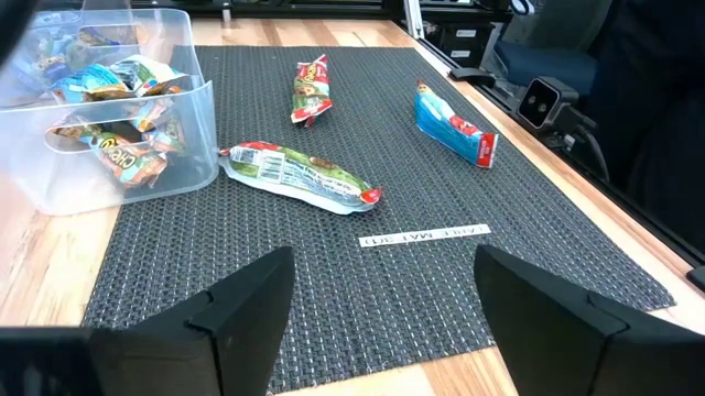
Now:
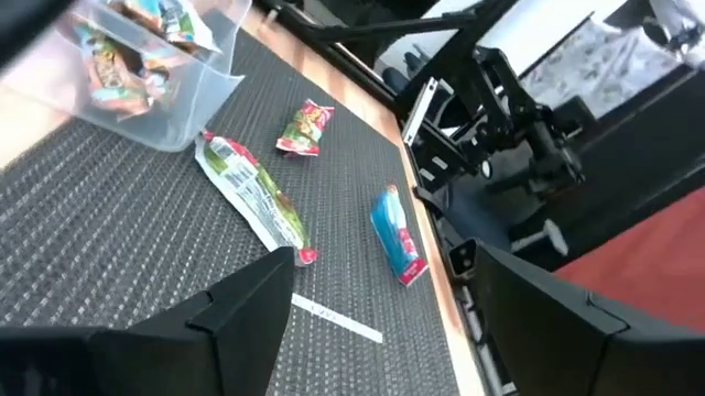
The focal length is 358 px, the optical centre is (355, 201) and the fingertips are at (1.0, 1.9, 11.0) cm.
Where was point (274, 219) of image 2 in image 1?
[323, 184]
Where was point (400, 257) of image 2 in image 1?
[466, 145]
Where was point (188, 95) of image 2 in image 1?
[193, 129]
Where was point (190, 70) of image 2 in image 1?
[175, 108]
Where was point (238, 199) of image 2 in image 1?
[285, 187]
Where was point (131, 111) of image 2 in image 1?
[155, 173]
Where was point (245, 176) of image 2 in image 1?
[277, 165]
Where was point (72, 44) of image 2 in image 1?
[85, 151]
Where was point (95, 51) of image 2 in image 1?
[101, 145]
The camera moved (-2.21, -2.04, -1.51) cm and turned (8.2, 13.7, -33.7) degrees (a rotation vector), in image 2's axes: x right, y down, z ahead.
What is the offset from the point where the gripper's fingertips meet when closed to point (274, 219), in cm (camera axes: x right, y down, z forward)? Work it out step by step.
In image 1: (323, 184)
Lens distortion: small
Without the rotation = (323, 184) rotated by (-8.2, -13.7, 33.7) degrees = (239, 192)
Shift in x = 239 − 274 = -35 px
Pixels from centre = 239 − 355 = -116 px
Depth = (focal length × move right − pixels from centre × move ahead) ÷ shift = (358 × (-2.21) − (-116) × (-1.51)) ÷ (-35) = (-791.18 − 175.16) ÷ (-35) = -966.34 ÷ (-35) = 27.6 cm
Right of the camera = (x − centre x) × depth ÷ focal length = (274 − 355) × 27.6 ÷ 358 = -6.2 cm
Down from the camera = (y − centre y) × depth ÷ focal length = (219 − 201) × 27.6 ÷ 358 = 1.4 cm
Offset = (right, down, depth) − fingertips = (-6.2, 1.4, 27.6) − (1.0, 1.9, 11.0) = (-7.2, -0.5, 16.6) cm
If I closed now, would that point be between the fingertips? no
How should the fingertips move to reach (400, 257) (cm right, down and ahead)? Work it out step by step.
In image 1: (466, 145)
Lens distortion: small
Without the rotation = (466, 145) rotated by (-8.2, -13.7, 33.7) degrees = (379, 239)
Shift in x = 379 − 400 = -21 px
Pixels from centre = 379 − 355 = 24 px
Depth = (focal length × move right − pixels from centre × move ahead) ÷ shift = (358 × (-2.21) − 24 × (-1.51)) ÷ (-21) = (-791.18 − (-36.24)) ÷ (-21) = -754.94 ÷ (-21) = 35.9 cm
Right of the camera = (x − centre x) × depth ÷ focal length = (400 − 355) × 35.9 ÷ 358 = 4.5 cm
Down from the camera = (y − centre y) × depth ÷ focal length = (257 − 201) × 35.9 ÷ 358 = 5.6 cm
Offset = (right, down, depth) − fingertips = (4.5, 5.6, 35.9) − (1.0, 1.9, 11.0) = (3.5, 3.7, 24.9) cm
If I closed now, would that point be between the fingertips? no
